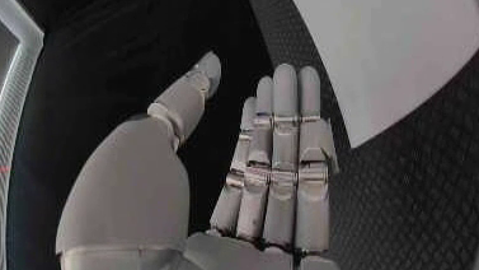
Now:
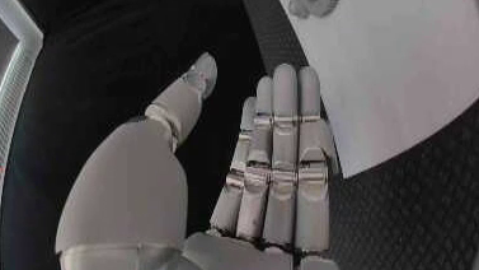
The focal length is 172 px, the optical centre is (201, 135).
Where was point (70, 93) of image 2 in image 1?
[73, 89]
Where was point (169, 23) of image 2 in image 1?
[170, 13]
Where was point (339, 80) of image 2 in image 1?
[343, 47]
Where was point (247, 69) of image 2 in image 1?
[249, 55]
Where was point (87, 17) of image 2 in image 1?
[87, 13]
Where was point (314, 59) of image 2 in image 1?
[316, 29]
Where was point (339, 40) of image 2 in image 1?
[340, 5]
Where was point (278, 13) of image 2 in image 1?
out of view
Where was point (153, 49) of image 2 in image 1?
[154, 39]
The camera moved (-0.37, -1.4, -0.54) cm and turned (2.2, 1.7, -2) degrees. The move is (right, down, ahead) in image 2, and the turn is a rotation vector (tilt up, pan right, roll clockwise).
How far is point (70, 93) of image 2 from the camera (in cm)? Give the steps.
Match in image 1: (73, 89)
Lens distortion: too large to triangulate
Depth ~ 90.1 cm
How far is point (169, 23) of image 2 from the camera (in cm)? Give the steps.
Match in image 1: (170, 13)
Lens distortion: too large to triangulate
Depth ~ 94.4 cm
